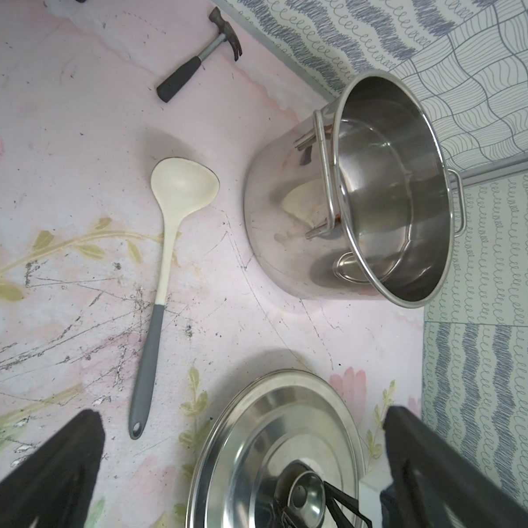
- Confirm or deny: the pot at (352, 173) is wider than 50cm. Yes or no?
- No.
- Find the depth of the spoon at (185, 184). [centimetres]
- 34.9cm.
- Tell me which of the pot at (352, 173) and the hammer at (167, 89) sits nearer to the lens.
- The hammer.
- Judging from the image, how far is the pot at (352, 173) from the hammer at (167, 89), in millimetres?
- 331mm.
